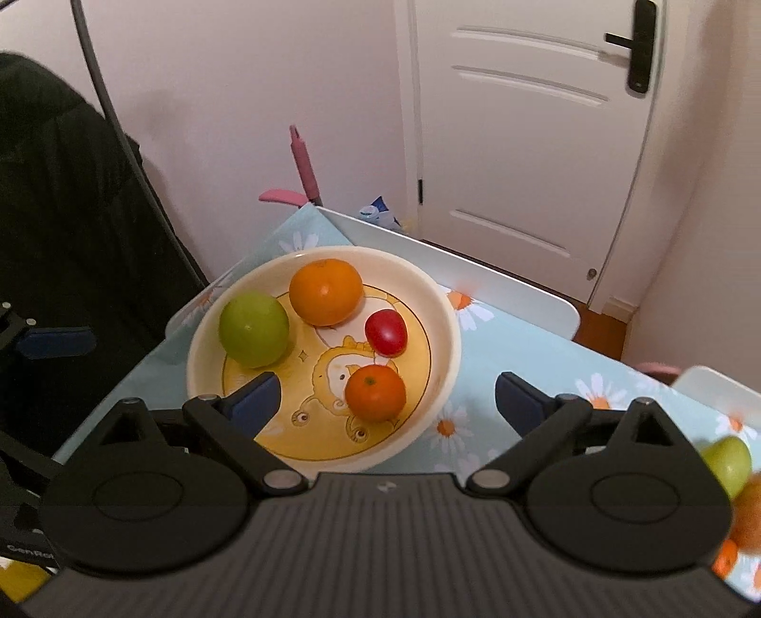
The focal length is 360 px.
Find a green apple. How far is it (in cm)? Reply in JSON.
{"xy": [252, 323], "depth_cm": 23.5}
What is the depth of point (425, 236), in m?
1.53
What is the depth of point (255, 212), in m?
0.84
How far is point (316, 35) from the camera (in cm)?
72.9
